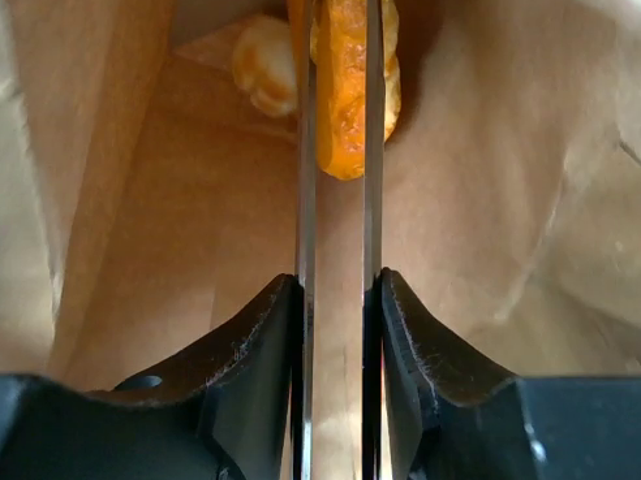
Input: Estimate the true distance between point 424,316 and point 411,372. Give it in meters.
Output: ~0.028 meters
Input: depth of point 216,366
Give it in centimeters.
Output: ~8.4 centimeters
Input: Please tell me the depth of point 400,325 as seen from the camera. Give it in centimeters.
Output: ~10.1 centimeters
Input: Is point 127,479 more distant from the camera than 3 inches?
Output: no
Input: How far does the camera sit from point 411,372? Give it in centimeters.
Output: ~7.9 centimeters
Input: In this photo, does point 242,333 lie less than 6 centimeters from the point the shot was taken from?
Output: no
